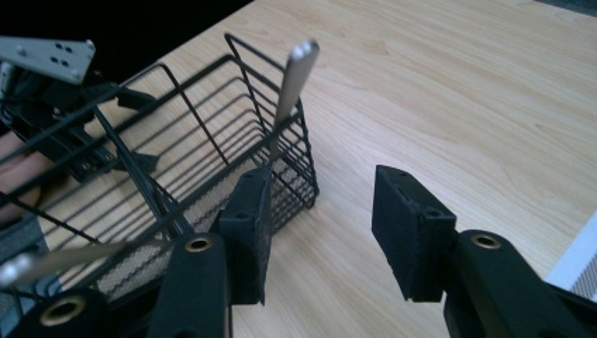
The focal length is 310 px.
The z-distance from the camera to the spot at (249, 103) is 0.36 m.
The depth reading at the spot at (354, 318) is 0.22 m.
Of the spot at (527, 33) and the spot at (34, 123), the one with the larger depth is the spot at (527, 33).
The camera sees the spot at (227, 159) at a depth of 0.32 m.
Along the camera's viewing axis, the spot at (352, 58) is 0.37 m out.
